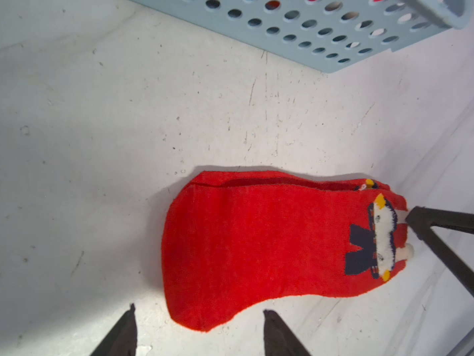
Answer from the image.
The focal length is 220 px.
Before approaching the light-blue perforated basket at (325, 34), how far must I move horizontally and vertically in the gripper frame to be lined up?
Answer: Right 0.080 metres, up 0.111 metres.
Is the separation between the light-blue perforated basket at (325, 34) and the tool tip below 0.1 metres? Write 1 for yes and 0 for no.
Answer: 0
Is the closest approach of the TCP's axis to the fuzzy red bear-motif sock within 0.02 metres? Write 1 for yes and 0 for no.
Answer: 0
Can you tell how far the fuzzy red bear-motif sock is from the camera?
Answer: 0.162 metres.
